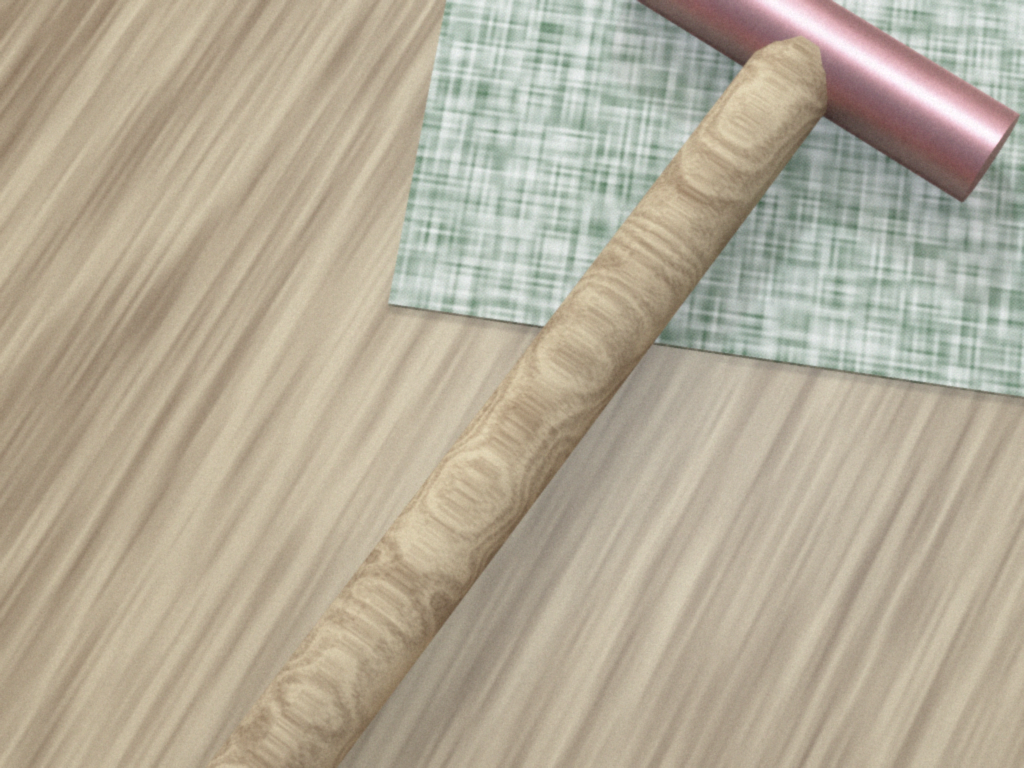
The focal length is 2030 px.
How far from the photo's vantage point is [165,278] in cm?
53.6

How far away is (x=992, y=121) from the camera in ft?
1.71

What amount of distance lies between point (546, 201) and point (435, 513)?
0.331 feet

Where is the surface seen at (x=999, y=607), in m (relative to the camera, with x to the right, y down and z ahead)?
(0.121, 0.056, 0.506)

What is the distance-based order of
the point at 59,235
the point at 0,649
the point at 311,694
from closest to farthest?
1. the point at 311,694
2. the point at 0,649
3. the point at 59,235

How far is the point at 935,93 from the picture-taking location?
0.52 meters

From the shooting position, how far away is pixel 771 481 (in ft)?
1.70

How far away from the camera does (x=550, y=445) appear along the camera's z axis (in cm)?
49.5

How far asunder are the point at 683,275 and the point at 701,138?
0.04 metres

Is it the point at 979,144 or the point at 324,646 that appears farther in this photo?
the point at 979,144

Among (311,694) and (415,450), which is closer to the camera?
(311,694)

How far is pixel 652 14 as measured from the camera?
22.08 inches

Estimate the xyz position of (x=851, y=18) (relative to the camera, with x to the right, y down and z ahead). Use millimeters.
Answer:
(89, -96, 533)

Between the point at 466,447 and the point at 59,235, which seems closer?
the point at 466,447

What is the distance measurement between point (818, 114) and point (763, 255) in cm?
3.9

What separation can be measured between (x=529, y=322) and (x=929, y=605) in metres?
0.12

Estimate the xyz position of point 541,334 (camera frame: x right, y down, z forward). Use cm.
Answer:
(0.7, -1.2, 50.7)

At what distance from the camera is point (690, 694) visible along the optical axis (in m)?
0.50

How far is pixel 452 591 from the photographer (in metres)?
0.48

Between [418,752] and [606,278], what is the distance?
0.412ft

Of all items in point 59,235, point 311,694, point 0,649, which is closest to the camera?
point 311,694

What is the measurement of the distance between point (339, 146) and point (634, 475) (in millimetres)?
121

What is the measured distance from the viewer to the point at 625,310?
50.4 cm
